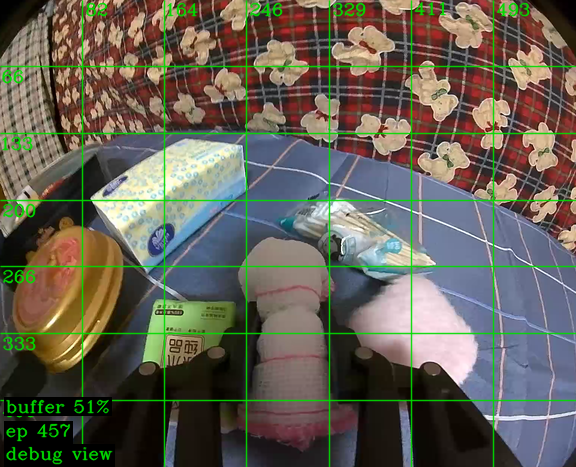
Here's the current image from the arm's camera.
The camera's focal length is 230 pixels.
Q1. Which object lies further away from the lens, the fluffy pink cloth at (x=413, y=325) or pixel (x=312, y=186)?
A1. pixel (x=312, y=186)

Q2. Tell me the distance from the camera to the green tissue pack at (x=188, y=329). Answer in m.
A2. 0.102 m

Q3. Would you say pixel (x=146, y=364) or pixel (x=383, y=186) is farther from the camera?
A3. pixel (x=383, y=186)

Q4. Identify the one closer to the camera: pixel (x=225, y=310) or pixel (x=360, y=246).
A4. pixel (x=225, y=310)

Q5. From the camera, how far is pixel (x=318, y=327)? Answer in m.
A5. 0.092 m

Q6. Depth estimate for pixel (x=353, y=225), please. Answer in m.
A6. 0.161 m

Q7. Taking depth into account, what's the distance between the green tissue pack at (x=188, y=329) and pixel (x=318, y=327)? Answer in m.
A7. 0.064 m

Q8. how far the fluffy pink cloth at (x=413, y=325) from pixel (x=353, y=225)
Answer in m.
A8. 0.085 m

